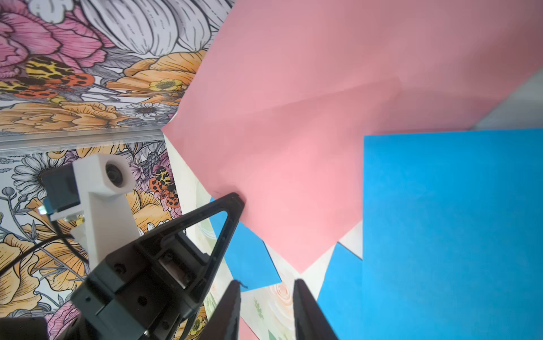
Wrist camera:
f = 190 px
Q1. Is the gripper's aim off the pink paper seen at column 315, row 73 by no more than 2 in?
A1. no

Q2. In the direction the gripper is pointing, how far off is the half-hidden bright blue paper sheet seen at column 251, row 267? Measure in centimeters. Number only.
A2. 17.4

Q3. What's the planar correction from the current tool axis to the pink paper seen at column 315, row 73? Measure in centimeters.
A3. 3.8 to the right; 8.9 up

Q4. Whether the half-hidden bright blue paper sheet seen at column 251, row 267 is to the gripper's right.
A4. no

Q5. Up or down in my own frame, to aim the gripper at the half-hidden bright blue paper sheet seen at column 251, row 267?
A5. down

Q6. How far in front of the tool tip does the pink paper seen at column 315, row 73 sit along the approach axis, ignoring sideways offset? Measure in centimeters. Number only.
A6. 11.0

